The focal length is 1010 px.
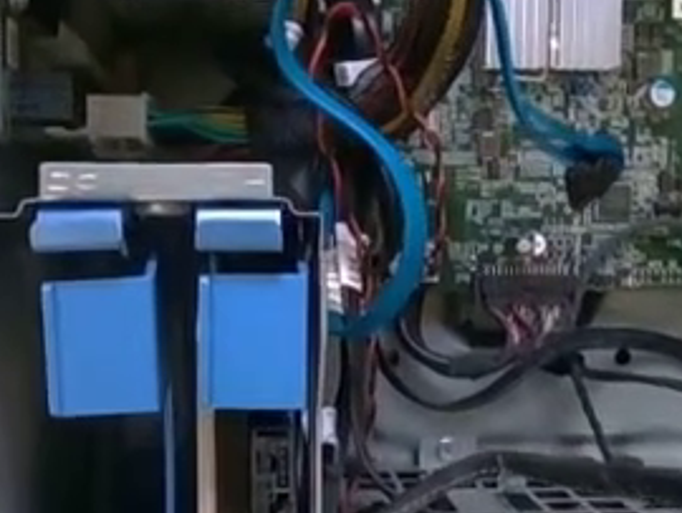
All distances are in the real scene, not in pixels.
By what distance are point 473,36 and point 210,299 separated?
0.121 metres

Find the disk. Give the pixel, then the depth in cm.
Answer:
(256, 403), 19.1 cm

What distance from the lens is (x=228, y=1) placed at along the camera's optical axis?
278mm

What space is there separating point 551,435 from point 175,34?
0.185 metres

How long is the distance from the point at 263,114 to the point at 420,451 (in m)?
0.135

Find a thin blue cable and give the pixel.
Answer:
(410,226)

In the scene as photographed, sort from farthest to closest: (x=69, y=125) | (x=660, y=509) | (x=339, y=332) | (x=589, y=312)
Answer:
(x=589, y=312) → (x=660, y=509) → (x=339, y=332) → (x=69, y=125)

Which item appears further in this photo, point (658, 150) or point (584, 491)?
point (658, 150)

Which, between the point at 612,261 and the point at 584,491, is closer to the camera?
the point at 584,491

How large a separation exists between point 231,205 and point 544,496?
16.8 centimetres

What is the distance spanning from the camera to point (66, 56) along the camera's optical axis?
0.233 metres

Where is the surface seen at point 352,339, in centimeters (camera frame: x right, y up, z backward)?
(0.3, -2.2, -26.1)

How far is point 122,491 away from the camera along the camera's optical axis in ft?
1.083

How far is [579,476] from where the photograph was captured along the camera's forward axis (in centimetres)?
33.2

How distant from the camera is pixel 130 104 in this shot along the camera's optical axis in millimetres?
242

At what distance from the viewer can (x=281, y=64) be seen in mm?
230

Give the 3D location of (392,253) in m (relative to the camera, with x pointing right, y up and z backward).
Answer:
(0.014, 0.000, -0.272)

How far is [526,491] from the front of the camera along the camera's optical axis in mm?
317

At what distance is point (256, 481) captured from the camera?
7.80 inches
